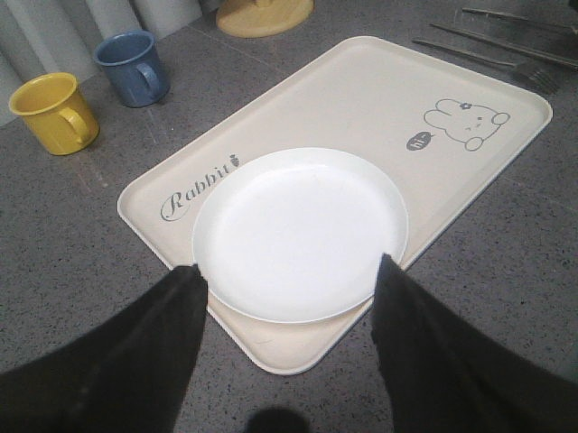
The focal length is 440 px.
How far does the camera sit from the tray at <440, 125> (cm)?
Approximately 45.7 centimetres.

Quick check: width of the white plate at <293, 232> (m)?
Roughly 0.181 metres.

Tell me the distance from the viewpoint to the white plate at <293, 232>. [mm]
Around 392 millimetres.

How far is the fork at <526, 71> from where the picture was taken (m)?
That's 0.494 metres.

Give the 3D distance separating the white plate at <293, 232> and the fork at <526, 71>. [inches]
Just about 12.8 inches.

